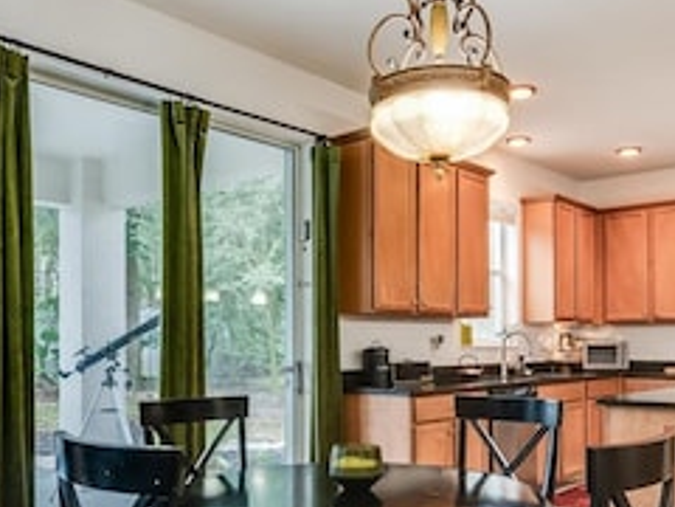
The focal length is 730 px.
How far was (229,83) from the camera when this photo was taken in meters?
4.17

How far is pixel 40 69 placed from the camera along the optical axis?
341 cm

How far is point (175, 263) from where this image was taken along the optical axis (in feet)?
11.8

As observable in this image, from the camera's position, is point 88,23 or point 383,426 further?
point 383,426

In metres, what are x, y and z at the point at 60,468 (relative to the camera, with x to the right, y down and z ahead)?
(-0.62, 0.49, 1.63)

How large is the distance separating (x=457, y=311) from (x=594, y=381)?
1789 millimetres

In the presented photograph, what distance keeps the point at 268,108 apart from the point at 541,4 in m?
1.60

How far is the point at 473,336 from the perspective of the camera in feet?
19.3

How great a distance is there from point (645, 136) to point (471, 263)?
73.5 inches

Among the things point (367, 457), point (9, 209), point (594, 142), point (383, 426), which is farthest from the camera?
point (594, 142)

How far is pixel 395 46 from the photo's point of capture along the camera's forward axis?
4.15m

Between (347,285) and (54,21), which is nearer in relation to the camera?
(54,21)

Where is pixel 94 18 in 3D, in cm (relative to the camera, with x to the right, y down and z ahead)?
(-111, -106, 359)

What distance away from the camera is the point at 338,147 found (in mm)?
4689

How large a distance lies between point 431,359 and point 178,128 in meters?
2.63

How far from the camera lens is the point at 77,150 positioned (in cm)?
361

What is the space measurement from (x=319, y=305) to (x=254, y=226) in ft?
1.94

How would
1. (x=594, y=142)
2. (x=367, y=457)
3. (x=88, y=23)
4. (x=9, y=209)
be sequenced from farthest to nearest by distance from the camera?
(x=594, y=142)
(x=88, y=23)
(x=9, y=209)
(x=367, y=457)

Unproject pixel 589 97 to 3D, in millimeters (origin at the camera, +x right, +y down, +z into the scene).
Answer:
(1696, -1010, 4954)

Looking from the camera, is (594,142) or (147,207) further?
(594,142)

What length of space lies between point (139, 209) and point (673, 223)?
4899 millimetres

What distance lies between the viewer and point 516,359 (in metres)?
6.24

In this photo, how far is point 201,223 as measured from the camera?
377cm
